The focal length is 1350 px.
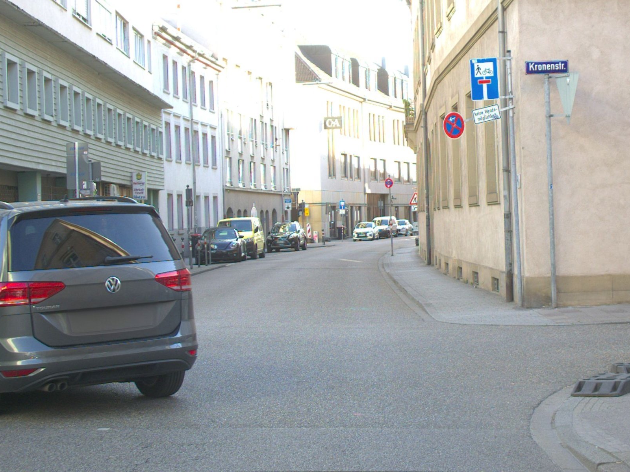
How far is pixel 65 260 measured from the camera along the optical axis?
9504 millimetres

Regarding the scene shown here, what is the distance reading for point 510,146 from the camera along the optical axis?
22.8m

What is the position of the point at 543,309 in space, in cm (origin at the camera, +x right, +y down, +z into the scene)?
(343, 110, 2016)

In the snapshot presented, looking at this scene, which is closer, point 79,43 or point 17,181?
point 17,181

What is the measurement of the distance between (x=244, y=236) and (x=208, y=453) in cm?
4627

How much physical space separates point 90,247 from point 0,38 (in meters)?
20.4

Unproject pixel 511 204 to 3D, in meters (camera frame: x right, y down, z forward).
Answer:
(3.38, -0.53, 23.11)

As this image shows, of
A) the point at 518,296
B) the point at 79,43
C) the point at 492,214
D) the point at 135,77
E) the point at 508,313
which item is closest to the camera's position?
the point at 508,313

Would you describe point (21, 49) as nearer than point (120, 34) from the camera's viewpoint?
Yes

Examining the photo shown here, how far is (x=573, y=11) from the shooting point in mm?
20211

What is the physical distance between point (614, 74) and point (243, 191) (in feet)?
178

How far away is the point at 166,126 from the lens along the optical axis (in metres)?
53.5

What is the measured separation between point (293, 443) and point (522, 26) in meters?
13.6

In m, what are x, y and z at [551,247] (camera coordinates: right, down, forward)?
(3.56, 0.18, 20.29)

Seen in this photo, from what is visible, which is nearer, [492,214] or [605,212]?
[605,212]

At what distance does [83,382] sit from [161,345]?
638 millimetres

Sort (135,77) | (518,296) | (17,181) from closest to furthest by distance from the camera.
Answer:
(518,296)
(17,181)
(135,77)

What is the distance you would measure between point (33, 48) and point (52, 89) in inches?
76.8

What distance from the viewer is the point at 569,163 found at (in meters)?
20.3

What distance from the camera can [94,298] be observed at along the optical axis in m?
9.59

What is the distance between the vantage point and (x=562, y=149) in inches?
791

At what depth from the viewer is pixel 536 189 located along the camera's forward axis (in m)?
20.3

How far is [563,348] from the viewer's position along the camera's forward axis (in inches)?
562
